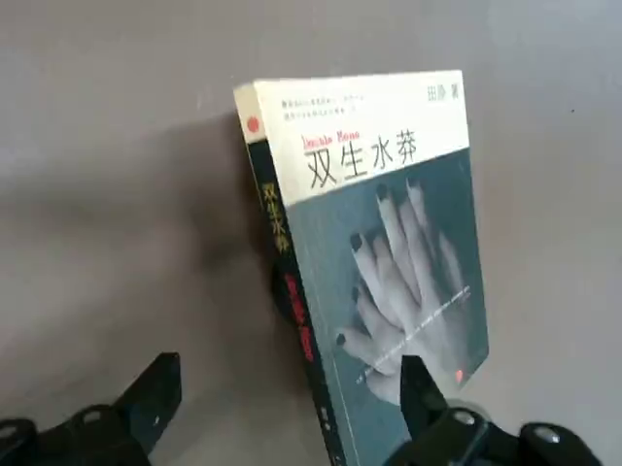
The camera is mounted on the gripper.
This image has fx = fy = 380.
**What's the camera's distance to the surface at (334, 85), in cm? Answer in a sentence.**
Along the camera's viewing axis, the surface at (334, 85) is 17.4 centimetres out.

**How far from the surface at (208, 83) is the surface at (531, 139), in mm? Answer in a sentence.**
The distance separating the surface at (531, 139) and the surface at (208, 83) is roughly 275 millimetres.

